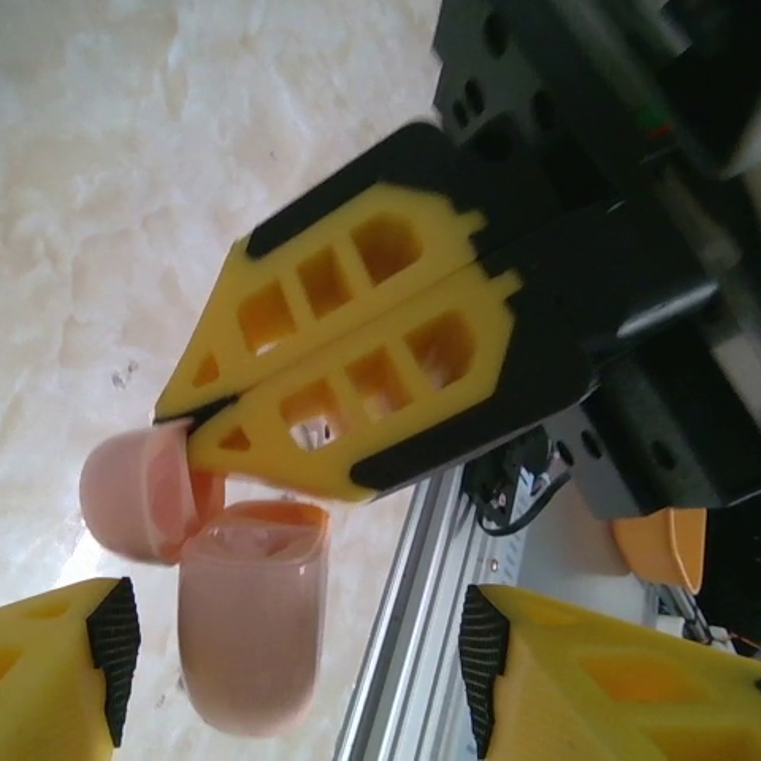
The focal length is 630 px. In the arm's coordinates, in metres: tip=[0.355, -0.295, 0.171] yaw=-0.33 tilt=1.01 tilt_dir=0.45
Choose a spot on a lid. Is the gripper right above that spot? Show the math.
Lid: at (140, 495)
Where the gripper would land: (300, 613)
Gap right in the picture ≈ -0.020 m
Gap up in the picture ≈ 0.018 m
Picture right, in the arm's axes = (cos(yaw), sin(yaw)) = (cos(-0.33), sin(-0.33)) = (0.946, -0.324)
Picture up, in the arm's axes = (-sin(yaw), cos(yaw)) = (0.324, 0.946)
Move = gap right × picture right + gap up × picture up = -0.020 × (0.946, -0.324) + 0.018 × (0.324, 0.946) = (-0.013, 0.024) m
New position = tip + move = (0.355, -0.295) + (-0.013, 0.024) = (0.342, -0.271) m
Distance to move = √((-0.013)² + 0.024²) = 0.027 m
Lined up (within 0.02 m)? 0.027 ≥ 0.02, so no
